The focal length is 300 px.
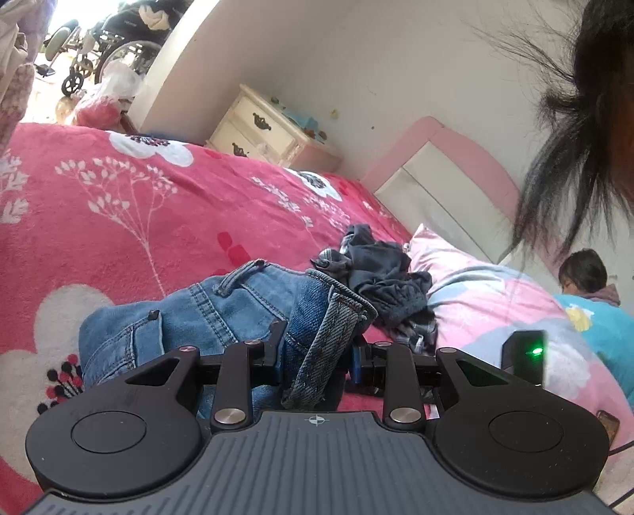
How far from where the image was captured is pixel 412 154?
50.27 inches

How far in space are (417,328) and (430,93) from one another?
3.919 ft

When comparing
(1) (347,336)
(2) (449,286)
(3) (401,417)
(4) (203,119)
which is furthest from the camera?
(4) (203,119)

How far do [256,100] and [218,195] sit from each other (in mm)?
974

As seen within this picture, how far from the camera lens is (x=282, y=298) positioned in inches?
6.74

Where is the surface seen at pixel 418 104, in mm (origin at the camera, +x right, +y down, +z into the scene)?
(490, -758, 1250)

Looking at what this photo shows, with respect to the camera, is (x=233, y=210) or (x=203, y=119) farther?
(x=203, y=119)

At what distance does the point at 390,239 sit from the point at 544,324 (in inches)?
26.25

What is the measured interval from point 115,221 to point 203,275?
13.9 centimetres

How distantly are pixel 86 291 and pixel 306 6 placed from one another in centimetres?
168.1

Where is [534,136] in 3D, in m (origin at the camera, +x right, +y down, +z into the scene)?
(1.001, -0.573, 1.010)

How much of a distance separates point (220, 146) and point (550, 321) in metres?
1.521

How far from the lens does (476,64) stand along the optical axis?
1.069m

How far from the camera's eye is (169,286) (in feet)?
1.030

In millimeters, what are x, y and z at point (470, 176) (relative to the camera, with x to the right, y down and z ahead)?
(687, -375, 1171)

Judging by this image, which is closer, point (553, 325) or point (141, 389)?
point (141, 389)

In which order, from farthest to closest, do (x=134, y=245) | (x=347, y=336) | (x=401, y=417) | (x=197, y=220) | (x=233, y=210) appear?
(x=233, y=210), (x=197, y=220), (x=134, y=245), (x=347, y=336), (x=401, y=417)

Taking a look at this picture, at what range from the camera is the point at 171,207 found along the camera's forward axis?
1.329 ft

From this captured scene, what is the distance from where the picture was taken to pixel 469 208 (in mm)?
1173

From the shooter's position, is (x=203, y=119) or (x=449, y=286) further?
(x=203, y=119)

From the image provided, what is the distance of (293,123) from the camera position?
1210mm

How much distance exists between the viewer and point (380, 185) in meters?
1.351

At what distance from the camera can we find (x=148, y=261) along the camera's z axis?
31.3 centimetres
